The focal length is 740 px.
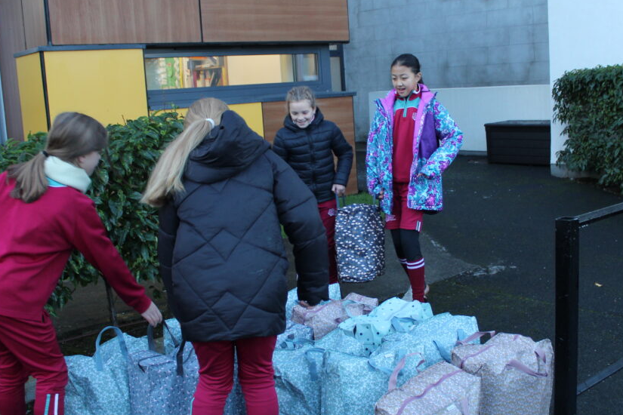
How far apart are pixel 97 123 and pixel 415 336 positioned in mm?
1751

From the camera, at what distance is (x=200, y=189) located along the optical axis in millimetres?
2833

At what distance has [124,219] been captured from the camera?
4.60 meters

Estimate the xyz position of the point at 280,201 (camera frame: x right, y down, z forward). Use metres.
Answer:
(-0.12, -0.03, 2.93)

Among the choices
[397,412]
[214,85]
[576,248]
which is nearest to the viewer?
[576,248]

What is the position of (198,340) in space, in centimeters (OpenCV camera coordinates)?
(-42, 50, 281)

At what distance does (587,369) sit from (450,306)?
1339 millimetres

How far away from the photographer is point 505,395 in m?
3.11

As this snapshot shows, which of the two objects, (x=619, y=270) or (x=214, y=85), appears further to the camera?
(x=214, y=85)

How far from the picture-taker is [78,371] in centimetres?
332

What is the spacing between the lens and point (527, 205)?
28.7 feet

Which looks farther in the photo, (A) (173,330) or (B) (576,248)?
(A) (173,330)

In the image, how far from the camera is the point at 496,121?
13.3m

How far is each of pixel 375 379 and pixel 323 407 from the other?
267 millimetres

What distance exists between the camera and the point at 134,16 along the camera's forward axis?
25.0 feet

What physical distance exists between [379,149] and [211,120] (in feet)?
7.44

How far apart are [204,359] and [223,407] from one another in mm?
274

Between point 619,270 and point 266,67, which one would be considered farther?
point 266,67

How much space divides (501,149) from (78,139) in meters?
10.1

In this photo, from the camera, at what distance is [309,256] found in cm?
301

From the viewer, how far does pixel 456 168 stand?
12.2 meters

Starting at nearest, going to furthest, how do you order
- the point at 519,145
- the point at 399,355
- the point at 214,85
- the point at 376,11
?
the point at 399,355, the point at 214,85, the point at 519,145, the point at 376,11

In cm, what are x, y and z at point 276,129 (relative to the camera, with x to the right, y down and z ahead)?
(-40, -91, 854)
